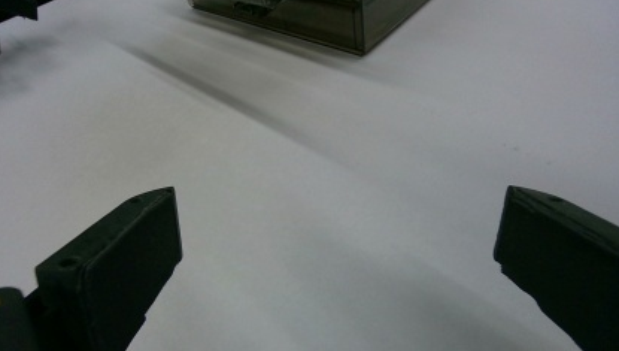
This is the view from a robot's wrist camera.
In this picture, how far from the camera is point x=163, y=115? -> 234mm
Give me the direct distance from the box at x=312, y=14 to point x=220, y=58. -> 87mm
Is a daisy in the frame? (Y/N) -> N
